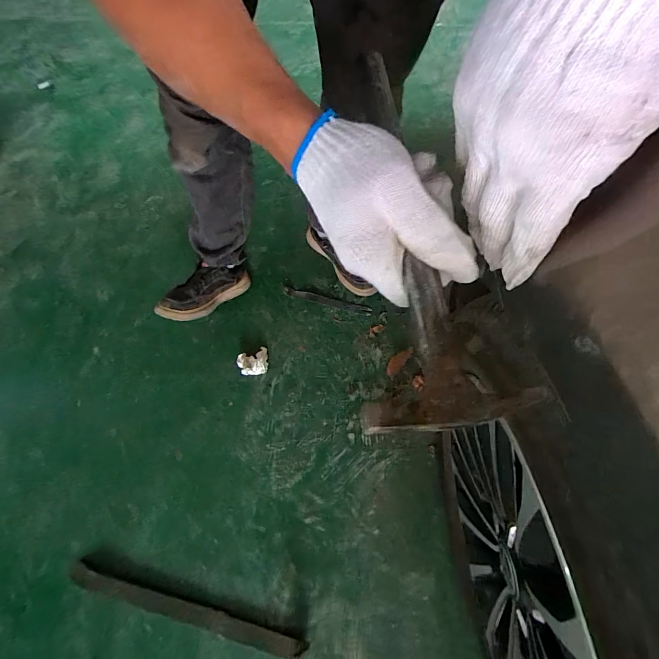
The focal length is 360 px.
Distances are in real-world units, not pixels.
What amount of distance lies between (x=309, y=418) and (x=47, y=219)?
1004 millimetres

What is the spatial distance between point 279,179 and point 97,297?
0.60m

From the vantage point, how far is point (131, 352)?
3.041 feet

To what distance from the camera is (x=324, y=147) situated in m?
0.21

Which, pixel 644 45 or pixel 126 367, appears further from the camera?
pixel 126 367

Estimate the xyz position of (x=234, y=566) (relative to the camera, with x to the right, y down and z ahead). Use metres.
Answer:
(-0.193, 0.480, 0.725)

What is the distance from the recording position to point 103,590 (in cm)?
72.2

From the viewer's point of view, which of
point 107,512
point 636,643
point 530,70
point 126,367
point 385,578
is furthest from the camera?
point 126,367

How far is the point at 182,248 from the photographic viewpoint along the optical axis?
107.2cm

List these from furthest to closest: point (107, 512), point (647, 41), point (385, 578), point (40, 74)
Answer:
point (40, 74)
point (107, 512)
point (385, 578)
point (647, 41)

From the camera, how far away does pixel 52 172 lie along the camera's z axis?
1174 millimetres

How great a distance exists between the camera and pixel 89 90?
1.29 m

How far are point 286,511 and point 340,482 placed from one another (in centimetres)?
13.0

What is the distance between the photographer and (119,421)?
2.792ft

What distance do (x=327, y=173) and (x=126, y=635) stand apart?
3.011 ft

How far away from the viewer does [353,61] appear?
19.46 inches

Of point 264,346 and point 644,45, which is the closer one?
point 644,45

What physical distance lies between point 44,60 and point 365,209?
1881mm

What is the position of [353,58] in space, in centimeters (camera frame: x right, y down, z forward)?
(3.3, -37.2, 49.1)

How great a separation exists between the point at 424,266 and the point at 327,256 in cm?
73.4

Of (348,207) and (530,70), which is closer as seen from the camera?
(530,70)

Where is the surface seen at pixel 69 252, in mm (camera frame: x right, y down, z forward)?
(-765, -227, 1052)

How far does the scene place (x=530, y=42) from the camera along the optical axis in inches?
5.45
